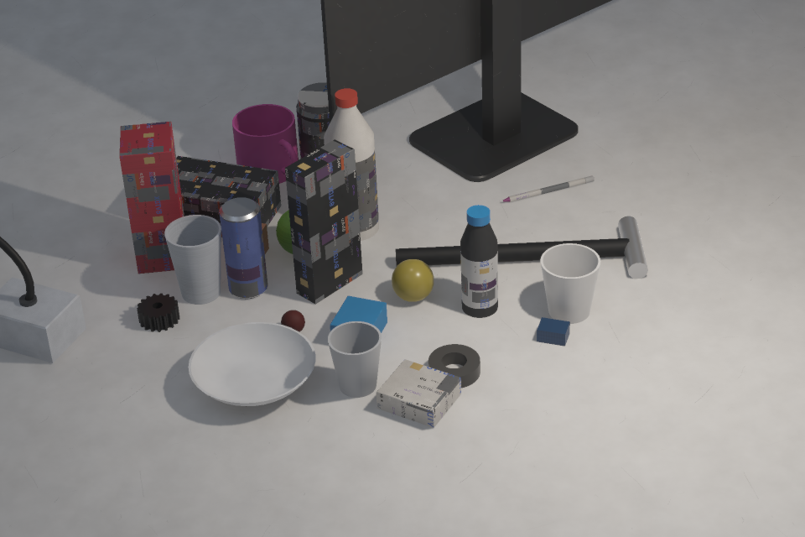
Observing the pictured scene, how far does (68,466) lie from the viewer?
208.1 cm

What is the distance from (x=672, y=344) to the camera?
222.2 centimetres

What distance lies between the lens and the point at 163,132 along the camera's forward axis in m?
2.32

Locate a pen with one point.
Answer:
(548, 189)

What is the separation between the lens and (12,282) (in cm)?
228.5

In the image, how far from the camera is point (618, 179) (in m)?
2.53

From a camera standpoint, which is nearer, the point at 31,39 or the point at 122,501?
the point at 122,501

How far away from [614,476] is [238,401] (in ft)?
1.51

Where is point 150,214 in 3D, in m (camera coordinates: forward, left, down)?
(2.334, 0.338, -0.073)

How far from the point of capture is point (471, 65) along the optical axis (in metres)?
2.82

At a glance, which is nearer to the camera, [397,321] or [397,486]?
[397,486]

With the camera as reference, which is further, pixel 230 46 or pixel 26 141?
pixel 230 46

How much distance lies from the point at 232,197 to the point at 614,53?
754mm

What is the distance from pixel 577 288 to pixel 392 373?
26.6cm

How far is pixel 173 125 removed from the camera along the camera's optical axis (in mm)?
2703

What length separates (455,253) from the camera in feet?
7.75

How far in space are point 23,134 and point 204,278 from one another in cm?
56.1

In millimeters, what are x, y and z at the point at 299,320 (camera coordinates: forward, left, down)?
(2252, 133, 68)
